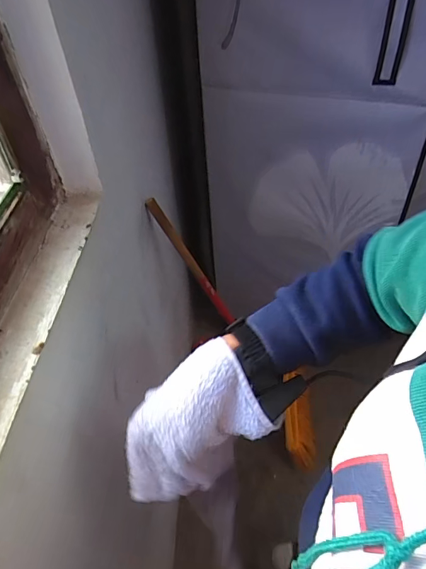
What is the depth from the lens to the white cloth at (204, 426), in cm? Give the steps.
Edges: (130, 497), (252, 390)
Actual span across the line of sight ~ 15.6 cm
Span in the image = sqrt((252 - 130)**2 + (497 - 390)**2) = 162 px
Focal length ~ 410 px
Distance from the camera = focal length * actual span / span in the image = 410 * 15.6 / 162 = 39.5 cm
